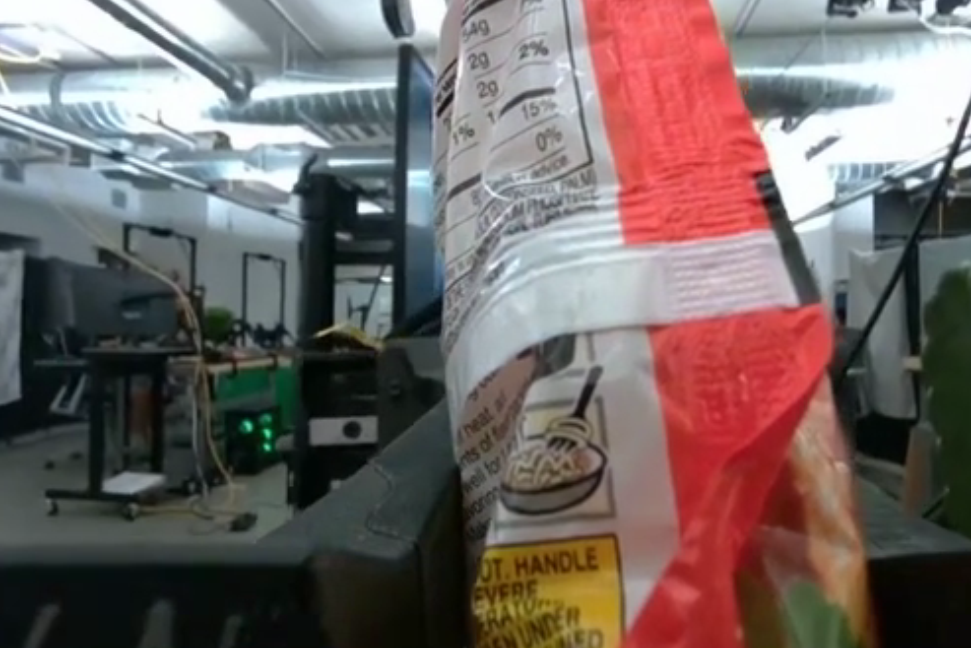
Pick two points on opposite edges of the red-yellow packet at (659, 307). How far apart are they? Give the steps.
Actual size: about 4.5 cm
Edge pixels: (444, 325), (817, 294)
Size in the image = sqrt((817 - 444)^2 + (325 - 294)^2) = 374 px
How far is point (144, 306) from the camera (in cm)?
425.9
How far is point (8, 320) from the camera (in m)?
4.864
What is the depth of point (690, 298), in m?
0.068
